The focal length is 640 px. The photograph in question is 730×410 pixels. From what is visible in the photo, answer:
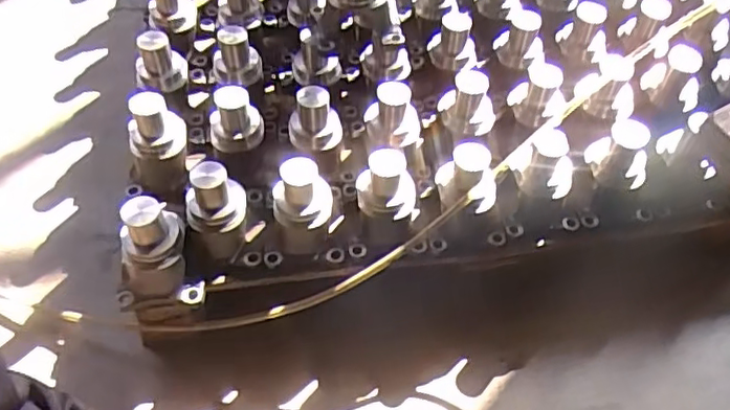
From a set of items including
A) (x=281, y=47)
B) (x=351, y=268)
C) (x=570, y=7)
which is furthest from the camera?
(x=281, y=47)

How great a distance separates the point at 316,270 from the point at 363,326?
0.117 meters

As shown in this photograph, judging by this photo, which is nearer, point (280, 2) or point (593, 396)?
point (593, 396)

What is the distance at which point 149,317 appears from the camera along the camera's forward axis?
92.7cm

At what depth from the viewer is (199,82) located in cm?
120.2

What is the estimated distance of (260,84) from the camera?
111.3 cm

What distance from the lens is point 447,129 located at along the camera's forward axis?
3.336 ft

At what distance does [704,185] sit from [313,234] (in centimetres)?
57.0

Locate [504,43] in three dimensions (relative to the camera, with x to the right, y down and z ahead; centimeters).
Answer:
(23.0, -26.7, 104.1)

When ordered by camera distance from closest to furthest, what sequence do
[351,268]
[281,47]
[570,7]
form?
[351,268] < [570,7] < [281,47]

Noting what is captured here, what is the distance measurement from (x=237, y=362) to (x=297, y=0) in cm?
65.8

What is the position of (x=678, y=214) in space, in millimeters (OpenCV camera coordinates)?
(462, 15, 929)

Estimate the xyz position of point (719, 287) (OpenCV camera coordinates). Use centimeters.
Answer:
(56.7, 13.2, 100.9)

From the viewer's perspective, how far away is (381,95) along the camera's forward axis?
0.949 m

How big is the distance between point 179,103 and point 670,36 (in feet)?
2.662

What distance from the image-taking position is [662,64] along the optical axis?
39.01 inches

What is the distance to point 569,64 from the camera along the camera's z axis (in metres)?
1.020

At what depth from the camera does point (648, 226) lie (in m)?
0.937

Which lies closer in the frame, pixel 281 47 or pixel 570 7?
pixel 570 7

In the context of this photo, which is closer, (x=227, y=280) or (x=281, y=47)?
(x=227, y=280)

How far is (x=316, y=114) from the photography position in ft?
3.153

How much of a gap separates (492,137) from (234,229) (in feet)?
1.416

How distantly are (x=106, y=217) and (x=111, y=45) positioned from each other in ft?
1.894
